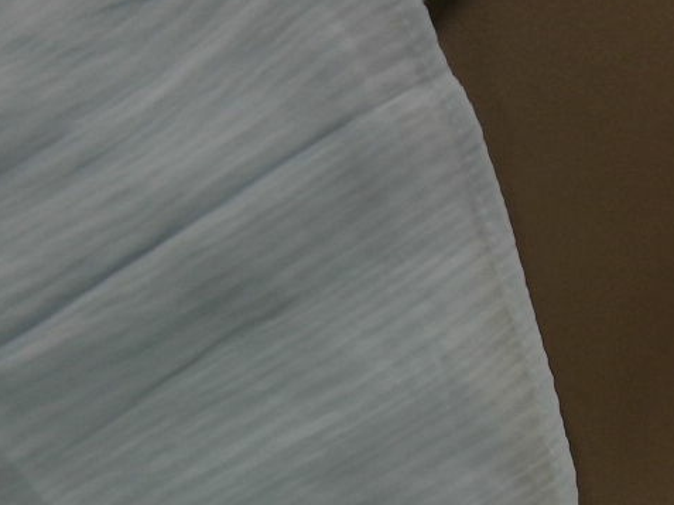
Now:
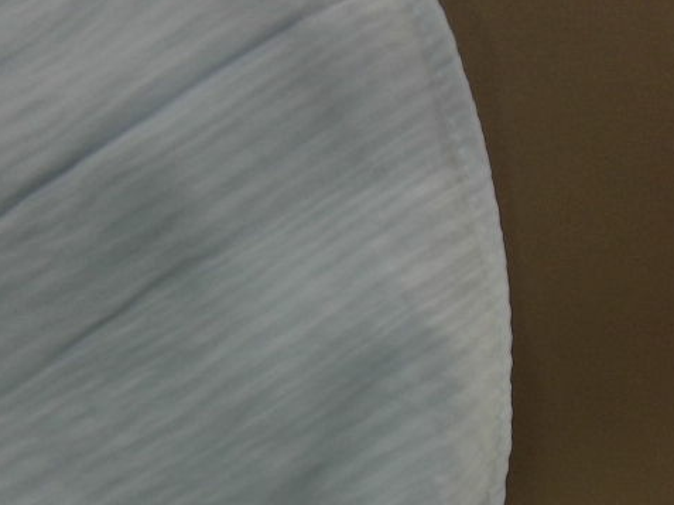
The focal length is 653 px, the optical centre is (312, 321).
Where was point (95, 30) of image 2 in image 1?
[174, 130]
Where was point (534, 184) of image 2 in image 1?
[556, 255]
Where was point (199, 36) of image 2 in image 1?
[263, 133]
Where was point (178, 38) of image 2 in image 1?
[245, 136]
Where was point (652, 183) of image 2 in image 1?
[662, 253]
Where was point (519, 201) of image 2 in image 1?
[543, 270]
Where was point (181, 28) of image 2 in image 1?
[248, 127]
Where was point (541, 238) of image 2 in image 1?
[564, 303]
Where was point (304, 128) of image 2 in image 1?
[353, 210]
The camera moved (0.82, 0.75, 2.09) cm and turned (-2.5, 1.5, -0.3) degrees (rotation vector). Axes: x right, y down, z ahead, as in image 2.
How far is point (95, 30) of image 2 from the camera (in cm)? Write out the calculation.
Same point in image 1: (174, 130)
Lens distortion: small
Corrected for the turn = (174, 130) rotated by (2.5, -1.5, 0.3) degrees = (155, 97)
Shift in y = 97 - 30 = 67 px
Pixels from centre = 97 - 321 = -224 px
Depth = (focal length · move down - pixels from centre · move ahead) / shift = (653 · 0.75 - (-224) · 2.09) / 67 = (489.75 - (-468.16)) / 67 = 957.91 / 67 = 14.3 cm
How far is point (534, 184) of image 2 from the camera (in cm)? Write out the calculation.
Same point in image 1: (556, 255)
Lens distortion: small
Corrected for the turn = (556, 255) rotated by (2.5, -1.5, 0.3) degrees = (538, 228)
Shift in y = 228 - 184 = 44 px
Pixels from centre = 228 - 321 = -93 px
Depth = (focal length · move down - pixels from centre · move ahead) / shift = (653 · 0.75 - (-93) · 2.09) / 44 = (489.75 - (-194.37)) / 44 = 684.12 / 44 = 15.5 cm
